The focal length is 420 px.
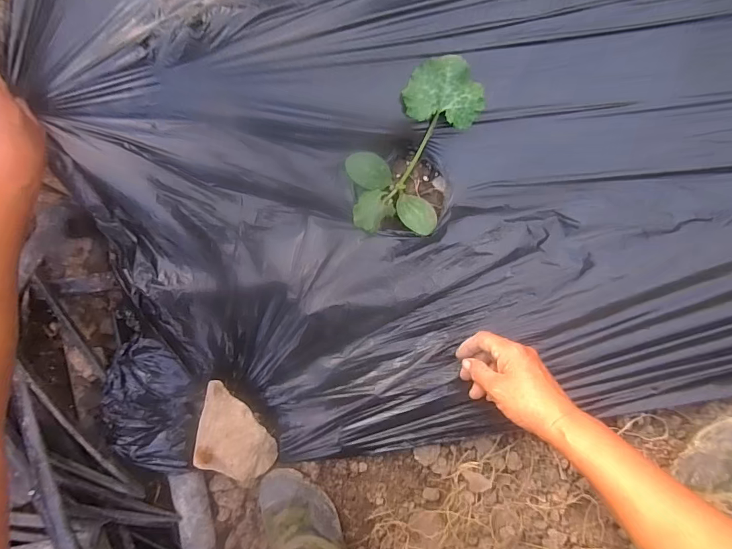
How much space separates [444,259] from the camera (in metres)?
0.533

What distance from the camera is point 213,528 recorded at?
1.814 feet

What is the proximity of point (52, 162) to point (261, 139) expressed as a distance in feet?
0.662

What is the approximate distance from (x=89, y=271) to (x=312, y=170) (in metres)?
0.313

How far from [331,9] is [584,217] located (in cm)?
39.3

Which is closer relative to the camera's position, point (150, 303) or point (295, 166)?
point (150, 303)

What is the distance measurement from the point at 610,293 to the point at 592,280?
1.07 inches

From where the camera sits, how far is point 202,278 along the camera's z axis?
457 millimetres

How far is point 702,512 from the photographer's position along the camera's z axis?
292 millimetres

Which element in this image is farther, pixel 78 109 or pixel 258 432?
pixel 258 432

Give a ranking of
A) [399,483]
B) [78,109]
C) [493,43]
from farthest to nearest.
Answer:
[399,483], [493,43], [78,109]

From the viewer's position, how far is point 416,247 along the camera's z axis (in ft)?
1.730

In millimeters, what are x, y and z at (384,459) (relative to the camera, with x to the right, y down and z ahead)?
(24, 234, 530)

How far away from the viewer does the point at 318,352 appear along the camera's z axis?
0.519 meters

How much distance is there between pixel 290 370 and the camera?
1.705 feet

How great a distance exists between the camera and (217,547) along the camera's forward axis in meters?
0.556

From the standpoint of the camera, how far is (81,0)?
41.0 cm

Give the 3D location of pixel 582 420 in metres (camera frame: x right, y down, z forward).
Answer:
(0.187, 0.126, 0.363)

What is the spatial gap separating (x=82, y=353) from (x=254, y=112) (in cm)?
35.3

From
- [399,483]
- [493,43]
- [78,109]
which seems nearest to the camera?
[78,109]

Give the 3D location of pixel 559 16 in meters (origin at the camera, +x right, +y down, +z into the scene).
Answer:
(0.222, -0.296, 0.481)

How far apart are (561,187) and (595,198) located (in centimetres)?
4.6
